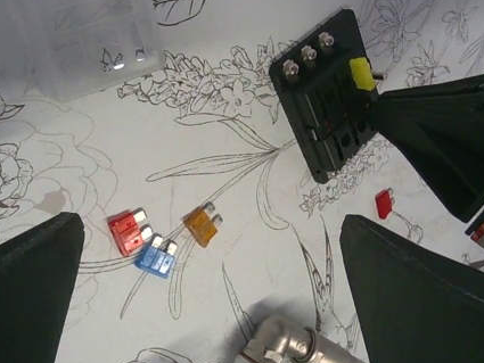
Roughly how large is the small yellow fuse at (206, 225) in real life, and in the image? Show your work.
Actual size: about 1.9 cm
Edge pixels: (194, 209), (214, 235)
Apparent size = sqrt((214 - 194)^2 + (235 - 209)^2) = 33 px
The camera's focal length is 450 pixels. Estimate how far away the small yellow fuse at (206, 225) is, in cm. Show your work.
Depth = focal length * actual size / apparent size = 450 * 1.9 / 33 = 25.9 cm
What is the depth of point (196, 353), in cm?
26.0
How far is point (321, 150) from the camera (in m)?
0.259
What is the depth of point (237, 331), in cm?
27.5
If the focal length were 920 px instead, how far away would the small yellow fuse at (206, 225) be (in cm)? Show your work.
Depth = focal length * actual size / apparent size = 920 * 1.9 / 33 = 53.0 cm
